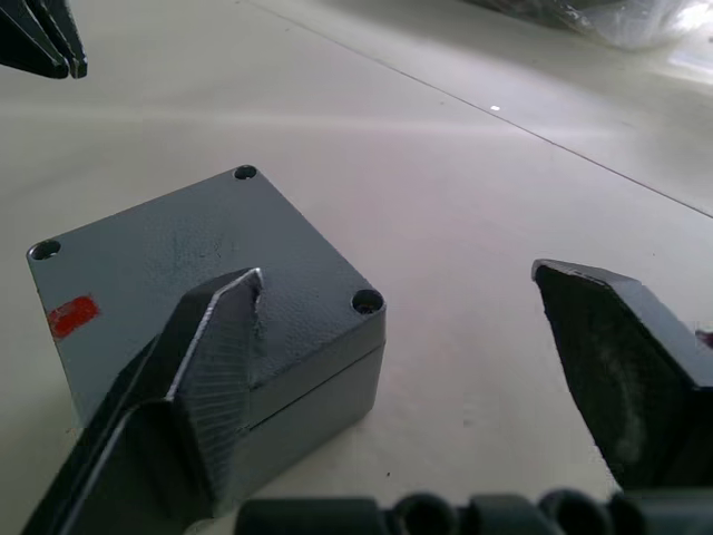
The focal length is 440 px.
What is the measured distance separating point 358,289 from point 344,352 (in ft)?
0.053

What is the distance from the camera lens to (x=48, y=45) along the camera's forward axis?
0.138 metres

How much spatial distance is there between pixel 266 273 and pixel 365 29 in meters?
0.341

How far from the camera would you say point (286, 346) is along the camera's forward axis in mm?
99

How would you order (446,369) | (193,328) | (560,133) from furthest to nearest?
(560,133)
(446,369)
(193,328)

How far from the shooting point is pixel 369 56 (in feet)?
1.136

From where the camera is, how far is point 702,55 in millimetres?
336

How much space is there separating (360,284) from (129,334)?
0.056 meters

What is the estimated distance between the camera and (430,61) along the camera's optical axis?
34.0 cm

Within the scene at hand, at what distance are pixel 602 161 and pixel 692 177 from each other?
46mm

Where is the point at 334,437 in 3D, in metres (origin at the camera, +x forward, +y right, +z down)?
(0.140, -0.007, 0.056)

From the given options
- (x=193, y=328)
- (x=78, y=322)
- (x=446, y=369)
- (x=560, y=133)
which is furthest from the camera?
(x=560, y=133)

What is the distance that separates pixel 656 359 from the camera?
61 millimetres

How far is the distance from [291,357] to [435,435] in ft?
0.217

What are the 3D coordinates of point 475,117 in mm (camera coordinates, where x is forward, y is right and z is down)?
(284, 78, -95)

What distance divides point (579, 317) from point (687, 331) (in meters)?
0.019

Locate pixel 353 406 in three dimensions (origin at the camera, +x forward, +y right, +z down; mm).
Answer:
(134, -1, 44)

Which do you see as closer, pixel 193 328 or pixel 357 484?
pixel 193 328

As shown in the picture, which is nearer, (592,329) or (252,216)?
(592,329)

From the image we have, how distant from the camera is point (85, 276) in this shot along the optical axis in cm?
11.3

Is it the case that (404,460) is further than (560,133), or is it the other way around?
(560,133)

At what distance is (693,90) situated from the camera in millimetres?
302

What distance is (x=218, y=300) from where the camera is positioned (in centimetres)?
7.9
